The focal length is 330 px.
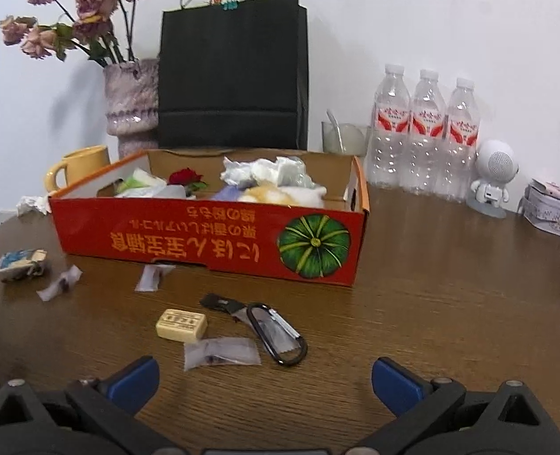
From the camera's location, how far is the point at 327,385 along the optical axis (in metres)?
0.183

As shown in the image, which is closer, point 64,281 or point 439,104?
point 64,281

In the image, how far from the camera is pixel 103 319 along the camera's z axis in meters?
0.228

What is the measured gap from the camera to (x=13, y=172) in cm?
86.8

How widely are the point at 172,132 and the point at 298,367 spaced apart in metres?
0.488

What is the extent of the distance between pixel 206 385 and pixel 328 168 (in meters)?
0.355

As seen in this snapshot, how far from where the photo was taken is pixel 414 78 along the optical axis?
520 millimetres

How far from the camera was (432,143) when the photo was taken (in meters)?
0.508

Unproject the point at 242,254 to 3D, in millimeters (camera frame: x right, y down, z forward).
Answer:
(-32, 24, 283)

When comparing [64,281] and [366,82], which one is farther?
[366,82]

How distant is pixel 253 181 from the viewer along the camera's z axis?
0.357 m

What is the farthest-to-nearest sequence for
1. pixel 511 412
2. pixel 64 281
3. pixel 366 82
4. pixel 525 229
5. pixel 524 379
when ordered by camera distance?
1. pixel 366 82
2. pixel 525 229
3. pixel 64 281
4. pixel 524 379
5. pixel 511 412

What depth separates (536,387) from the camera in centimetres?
16.7

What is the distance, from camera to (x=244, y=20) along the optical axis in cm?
45.7

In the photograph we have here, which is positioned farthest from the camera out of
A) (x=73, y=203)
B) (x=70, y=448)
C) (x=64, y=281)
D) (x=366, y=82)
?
(x=366, y=82)

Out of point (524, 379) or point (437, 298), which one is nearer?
point (524, 379)

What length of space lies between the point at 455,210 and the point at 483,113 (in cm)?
20.5

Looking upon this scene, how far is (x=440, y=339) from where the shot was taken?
0.221 meters

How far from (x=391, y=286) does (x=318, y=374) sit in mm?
127

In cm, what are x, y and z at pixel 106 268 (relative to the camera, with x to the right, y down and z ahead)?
(-17.5, 3.6, 29.9)

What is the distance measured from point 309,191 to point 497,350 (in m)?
0.253

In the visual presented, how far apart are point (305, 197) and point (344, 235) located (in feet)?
0.355

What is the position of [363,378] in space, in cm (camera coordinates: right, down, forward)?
(5.4, 9.4, 18.8)
